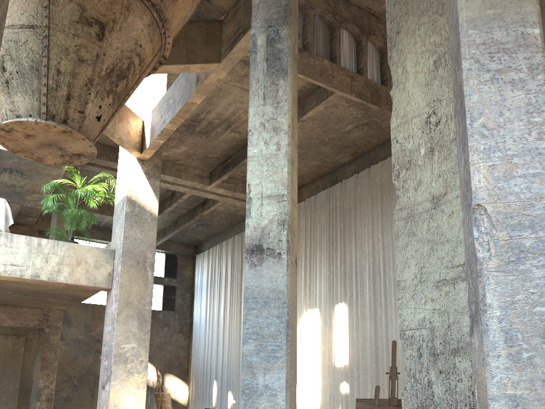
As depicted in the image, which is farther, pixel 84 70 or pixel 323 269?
pixel 323 269

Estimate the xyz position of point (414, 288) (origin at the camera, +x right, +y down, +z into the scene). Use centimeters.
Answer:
(90, 53, 318)

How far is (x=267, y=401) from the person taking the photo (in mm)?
3165

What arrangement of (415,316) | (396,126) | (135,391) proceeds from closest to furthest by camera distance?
(415,316) < (396,126) < (135,391)

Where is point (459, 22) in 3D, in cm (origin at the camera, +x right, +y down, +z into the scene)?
(81, -78, 234)

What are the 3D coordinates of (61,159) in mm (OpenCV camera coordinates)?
(-1950, -410, 4798)

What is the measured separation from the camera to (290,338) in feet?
10.9

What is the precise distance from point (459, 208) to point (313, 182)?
1656 centimetres

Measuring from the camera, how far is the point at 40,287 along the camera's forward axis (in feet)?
37.8

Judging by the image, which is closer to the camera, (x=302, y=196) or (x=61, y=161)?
(x=61, y=161)

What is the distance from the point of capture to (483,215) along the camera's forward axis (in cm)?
202

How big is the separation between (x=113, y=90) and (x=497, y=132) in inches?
137

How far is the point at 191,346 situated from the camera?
2609 cm

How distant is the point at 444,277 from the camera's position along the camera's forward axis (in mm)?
3004

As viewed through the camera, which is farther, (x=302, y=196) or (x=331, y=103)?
(x=302, y=196)

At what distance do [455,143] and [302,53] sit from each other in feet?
32.7

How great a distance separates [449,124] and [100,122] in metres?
2.96

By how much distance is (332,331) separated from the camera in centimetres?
1644

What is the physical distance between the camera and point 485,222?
79.1 inches

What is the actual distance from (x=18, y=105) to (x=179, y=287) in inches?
928

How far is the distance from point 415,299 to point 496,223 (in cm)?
129

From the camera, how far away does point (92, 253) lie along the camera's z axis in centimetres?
887

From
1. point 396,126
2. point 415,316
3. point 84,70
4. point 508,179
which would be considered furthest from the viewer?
point 84,70
